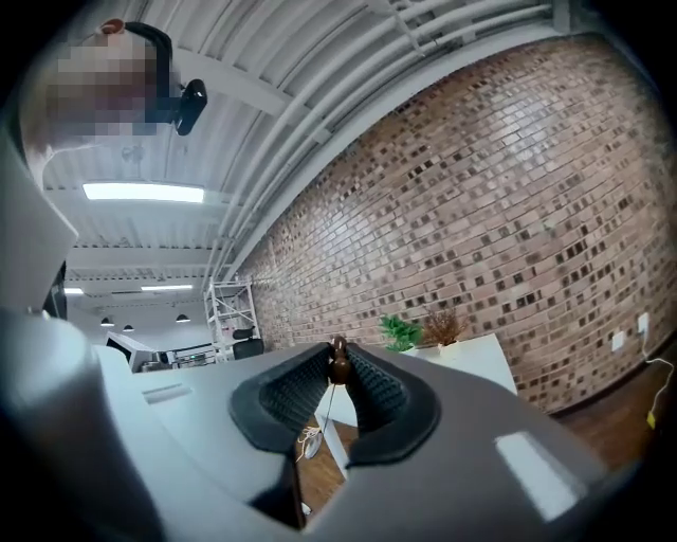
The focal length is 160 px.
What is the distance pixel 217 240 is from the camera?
2.107 metres

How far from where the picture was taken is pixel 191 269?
3.210 metres

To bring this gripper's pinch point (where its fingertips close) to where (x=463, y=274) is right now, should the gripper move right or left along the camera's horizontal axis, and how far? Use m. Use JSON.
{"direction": "right", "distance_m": 0.653}

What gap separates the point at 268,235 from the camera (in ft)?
6.632

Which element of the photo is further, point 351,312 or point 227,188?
point 227,188

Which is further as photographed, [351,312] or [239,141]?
[239,141]

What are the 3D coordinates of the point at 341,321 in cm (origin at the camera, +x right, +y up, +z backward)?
(1.1, -43.5, -122.4)

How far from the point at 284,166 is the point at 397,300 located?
1525mm

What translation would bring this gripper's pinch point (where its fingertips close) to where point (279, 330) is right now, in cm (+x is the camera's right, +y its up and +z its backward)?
(-73.6, -74.6, -172.2)

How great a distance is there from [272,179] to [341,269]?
1.244m

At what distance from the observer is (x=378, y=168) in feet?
3.323

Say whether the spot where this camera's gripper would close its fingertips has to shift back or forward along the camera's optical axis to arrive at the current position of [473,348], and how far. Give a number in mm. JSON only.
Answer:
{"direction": "forward", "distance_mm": 468}

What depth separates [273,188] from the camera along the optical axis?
1854mm

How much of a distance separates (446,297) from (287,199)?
1.799 meters

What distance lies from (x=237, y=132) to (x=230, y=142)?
0.469 ft

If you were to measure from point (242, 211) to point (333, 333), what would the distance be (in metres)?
1.750

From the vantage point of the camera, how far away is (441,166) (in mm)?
748

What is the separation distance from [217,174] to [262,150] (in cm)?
94.9

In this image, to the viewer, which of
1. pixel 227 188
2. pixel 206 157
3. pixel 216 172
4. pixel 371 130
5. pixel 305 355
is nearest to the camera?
pixel 305 355

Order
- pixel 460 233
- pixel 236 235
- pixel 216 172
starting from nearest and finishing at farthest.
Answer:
pixel 460 233
pixel 216 172
pixel 236 235

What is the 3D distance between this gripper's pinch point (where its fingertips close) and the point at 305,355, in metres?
0.024

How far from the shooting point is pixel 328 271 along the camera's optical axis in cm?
131.0

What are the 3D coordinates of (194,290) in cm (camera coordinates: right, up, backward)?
(-423.0, -70.4, -365.5)

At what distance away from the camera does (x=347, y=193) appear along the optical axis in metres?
1.185

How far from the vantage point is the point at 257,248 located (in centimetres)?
223.1

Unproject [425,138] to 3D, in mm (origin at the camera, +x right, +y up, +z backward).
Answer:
(550, 821, -783)

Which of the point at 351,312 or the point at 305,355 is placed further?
the point at 351,312
